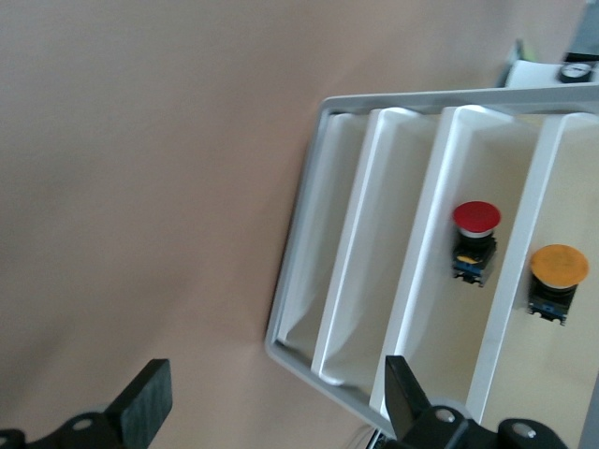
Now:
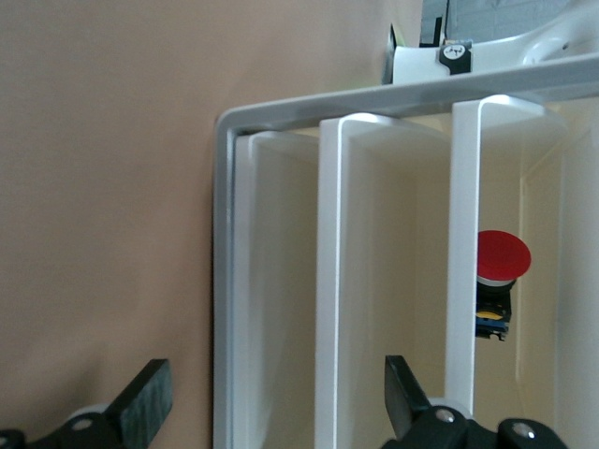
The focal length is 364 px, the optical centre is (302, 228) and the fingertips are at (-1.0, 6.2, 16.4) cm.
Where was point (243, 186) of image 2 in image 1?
[327, 146]
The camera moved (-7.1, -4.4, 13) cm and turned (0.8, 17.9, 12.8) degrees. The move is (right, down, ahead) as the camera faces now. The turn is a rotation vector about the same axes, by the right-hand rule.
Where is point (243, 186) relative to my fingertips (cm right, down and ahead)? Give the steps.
Match in image 1: (327, 146)
Lens distortion: small
Without the rotation = (327, 146) rotated by (-0.8, -17.9, -12.8) degrees = (193, 158)
Shift in x = 193 - 243 = -50 px
Pixels from centre = 193 - 302 = -109 px
Depth = (focal length * move right - pixels from centre * move ahead) / shift = (364 * (-7.1) - (-109) * 13) / (-50) = (-2584.4 - (-1417)) / (-50) = -1167.4 / (-50) = 23.3 cm
Right of the camera = (x - centre x) * depth / focal length = (243 - 302) * 23.3 / 364 = -3.8 cm
Down from the camera = (y - centre y) * depth / focal length = (186 - 228) * 23.3 / 364 = -2.7 cm
From the fingertips = (right, down, depth) - fingertips = (-3.8, -2.7, 23.3) - (-1.0, 6.2, 16.4) = (-2.8, -8.9, 6.9) cm
If I closed now, would that point be between the fingertips? no
